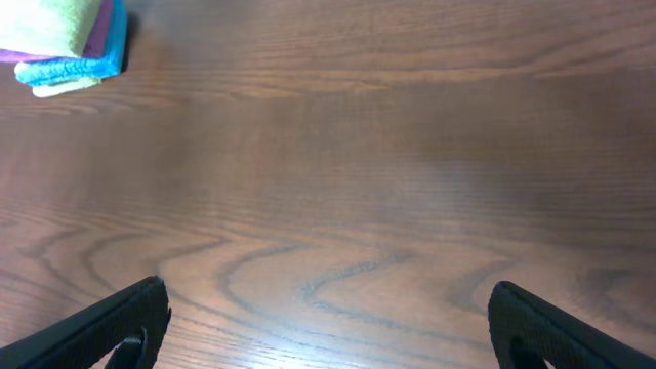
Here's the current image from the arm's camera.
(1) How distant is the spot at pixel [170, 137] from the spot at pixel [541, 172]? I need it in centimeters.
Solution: Roughly 43.2 centimeters in a straight line.
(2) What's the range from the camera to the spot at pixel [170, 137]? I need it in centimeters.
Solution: 44.7 centimeters.
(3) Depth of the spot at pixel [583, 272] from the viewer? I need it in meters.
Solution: Roughly 0.261 meters.
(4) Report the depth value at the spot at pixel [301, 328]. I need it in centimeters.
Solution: About 31.3 centimeters.
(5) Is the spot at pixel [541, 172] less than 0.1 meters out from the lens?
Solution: No
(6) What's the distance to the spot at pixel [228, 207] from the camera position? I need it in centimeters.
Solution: 38.2 centimeters.
